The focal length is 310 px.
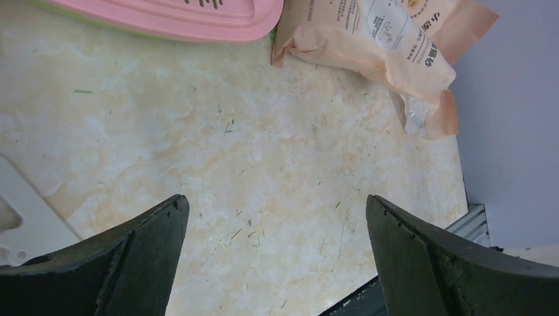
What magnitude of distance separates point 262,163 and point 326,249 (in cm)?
16.8

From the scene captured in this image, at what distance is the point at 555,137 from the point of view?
66.1 centimetres

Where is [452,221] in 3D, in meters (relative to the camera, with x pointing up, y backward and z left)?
(-0.145, -0.697, -0.392)

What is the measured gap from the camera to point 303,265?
0.434 meters

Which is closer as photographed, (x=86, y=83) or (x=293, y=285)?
(x=86, y=83)

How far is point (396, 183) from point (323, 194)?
19.1cm

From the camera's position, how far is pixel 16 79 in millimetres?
262

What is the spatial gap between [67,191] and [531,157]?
2.865 feet

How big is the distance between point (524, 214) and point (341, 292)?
0.558m

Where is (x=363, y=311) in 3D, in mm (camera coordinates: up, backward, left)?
(-249, -496, -136)

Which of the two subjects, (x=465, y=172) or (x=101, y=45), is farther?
(x=465, y=172)

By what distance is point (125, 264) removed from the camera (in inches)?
3.48

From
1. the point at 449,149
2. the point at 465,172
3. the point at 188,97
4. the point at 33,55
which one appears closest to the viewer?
the point at 33,55

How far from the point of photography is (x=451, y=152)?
2.356 ft

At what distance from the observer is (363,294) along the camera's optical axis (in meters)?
0.499

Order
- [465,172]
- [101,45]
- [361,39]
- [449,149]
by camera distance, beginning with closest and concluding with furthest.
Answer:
[101,45]
[361,39]
[449,149]
[465,172]

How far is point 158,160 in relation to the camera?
0.328 meters

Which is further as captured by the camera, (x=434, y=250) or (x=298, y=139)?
(x=298, y=139)

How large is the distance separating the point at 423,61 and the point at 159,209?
0.429 m

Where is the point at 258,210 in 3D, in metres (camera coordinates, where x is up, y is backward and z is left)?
(-0.068, -0.397, 0.027)

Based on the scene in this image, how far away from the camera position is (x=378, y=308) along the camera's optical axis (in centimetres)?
51.4

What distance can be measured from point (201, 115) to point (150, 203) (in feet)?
0.374

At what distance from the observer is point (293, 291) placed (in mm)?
420
